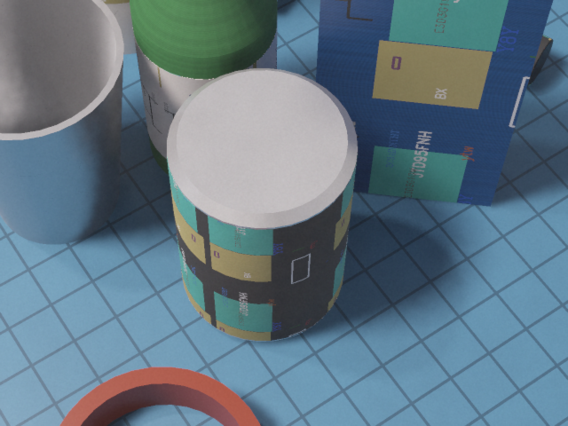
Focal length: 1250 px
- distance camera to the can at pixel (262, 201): 46.7 cm
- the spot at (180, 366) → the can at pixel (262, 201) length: 11.7 cm
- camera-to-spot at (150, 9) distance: 50.8 cm
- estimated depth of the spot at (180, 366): 55.2 cm
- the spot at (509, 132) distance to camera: 54.0 cm
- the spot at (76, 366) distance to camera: 55.1 cm
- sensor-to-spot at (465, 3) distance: 47.1 cm
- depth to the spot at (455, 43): 49.2 cm
